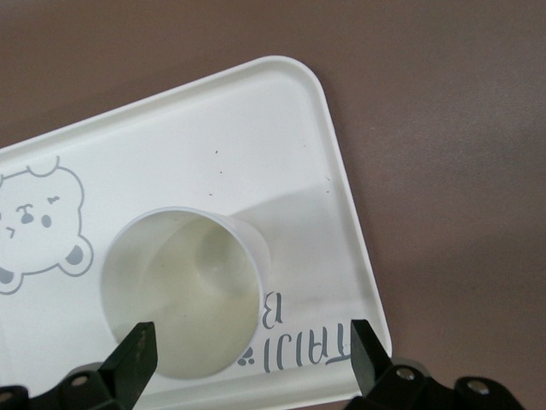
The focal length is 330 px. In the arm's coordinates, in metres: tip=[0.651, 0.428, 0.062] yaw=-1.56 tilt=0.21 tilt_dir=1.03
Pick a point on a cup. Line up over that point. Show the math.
Cup: pixel (186, 269)
Where the gripper would land: (253, 326)
Offset right in the image ≈ -0.054 m
Offset up in the image ≈ 0.020 m
Image right, in the arm's axes = (cos(yaw), sin(yaw)) = (cos(-1.56), sin(-1.56)) = (0.011, -1.000)
Image up, in the arm's axes = (-sin(yaw), cos(yaw)) = (1.000, 0.011)
Move = offset right × image right + offset up × image up = -0.054 × (0.011, -1.000) + 0.020 × (1.000, 0.011) = (0.019, 0.054) m
Target = tip + move = (0.651, 0.428) + (0.019, 0.054) = (0.670, 0.482) m
Length of the move = √(0.019² + 0.054²) = 0.057 m
Lined up to begin with (within 0.02 m)? 0.057 ≥ 0.02, so no
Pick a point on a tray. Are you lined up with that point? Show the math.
Tray: pixel (240, 143)
Where the gripper would land: (253, 326)
Offset right in the image ≈ -0.021 m
Offset up in the image ≈ 0.102 m
Image right, in the arm's axes = (cos(yaw), sin(yaw)) = (cos(-1.56), sin(-1.56)) = (0.011, -1.000)
Image up, in the arm's axes = (-sin(yaw), cos(yaw)) = (1.000, 0.011)
Move = offset right × image right + offset up × image up = -0.021 × (0.011, -1.000) + 0.102 × (1.000, 0.011) = (0.102, 0.022) m
Target = tip + move = (0.651, 0.428) + (0.102, 0.022) = (0.753, 0.450) m
Length of the move = √(0.102² + 0.022²) = 0.104 m
Lined up (within 0.02 m)? 0.104 ≥ 0.02, so no
